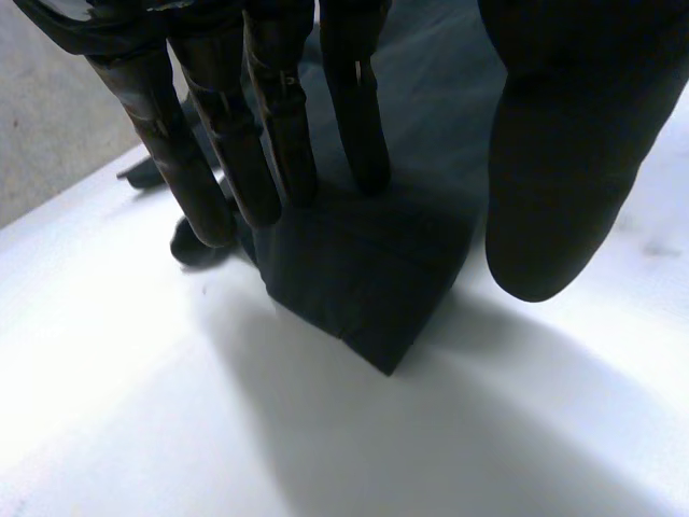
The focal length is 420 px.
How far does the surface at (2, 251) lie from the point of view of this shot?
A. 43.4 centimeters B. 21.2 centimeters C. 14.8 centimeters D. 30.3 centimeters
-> A
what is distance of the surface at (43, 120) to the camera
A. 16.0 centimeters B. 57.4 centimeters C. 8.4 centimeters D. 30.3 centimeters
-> B
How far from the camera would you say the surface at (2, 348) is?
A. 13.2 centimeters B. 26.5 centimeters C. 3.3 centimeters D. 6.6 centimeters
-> B
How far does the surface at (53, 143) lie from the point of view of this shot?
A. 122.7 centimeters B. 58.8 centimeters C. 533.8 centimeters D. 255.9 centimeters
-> B
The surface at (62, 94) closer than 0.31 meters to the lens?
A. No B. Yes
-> A
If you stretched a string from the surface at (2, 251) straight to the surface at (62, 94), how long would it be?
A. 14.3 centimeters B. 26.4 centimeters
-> B
